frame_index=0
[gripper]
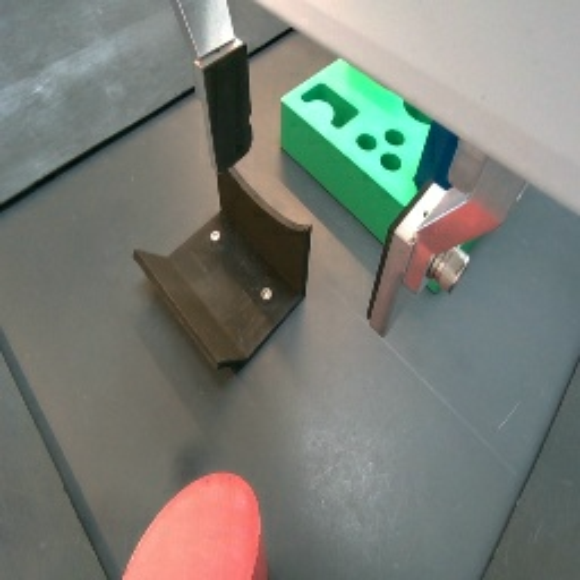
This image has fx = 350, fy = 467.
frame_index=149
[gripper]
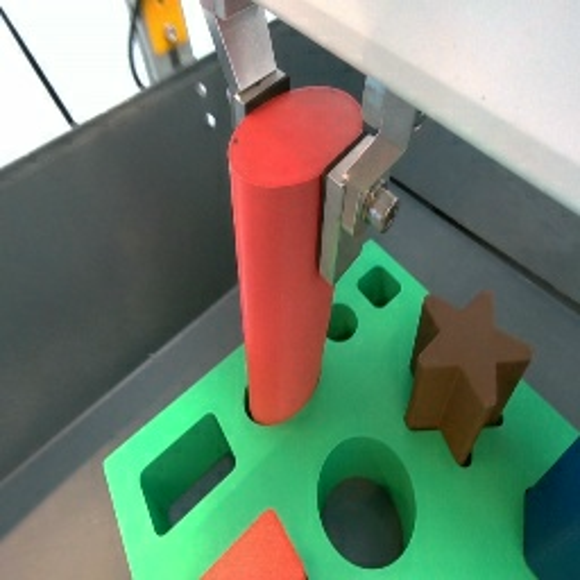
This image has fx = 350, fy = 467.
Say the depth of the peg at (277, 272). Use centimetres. 13.1 centimeters.
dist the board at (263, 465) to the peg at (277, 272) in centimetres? 11.2 centimeters.
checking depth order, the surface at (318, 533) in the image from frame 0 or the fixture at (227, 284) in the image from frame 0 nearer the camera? The surface at (318, 533) in the image from frame 0.
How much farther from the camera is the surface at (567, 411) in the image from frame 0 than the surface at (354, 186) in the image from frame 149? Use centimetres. 18.0 centimeters.
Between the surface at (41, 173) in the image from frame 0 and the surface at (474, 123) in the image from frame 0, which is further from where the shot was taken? The surface at (41, 173) in the image from frame 0.
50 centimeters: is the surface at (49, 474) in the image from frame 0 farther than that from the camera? Nope.
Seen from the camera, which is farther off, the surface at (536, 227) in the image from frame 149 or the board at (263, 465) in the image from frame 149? The surface at (536, 227) in the image from frame 149.
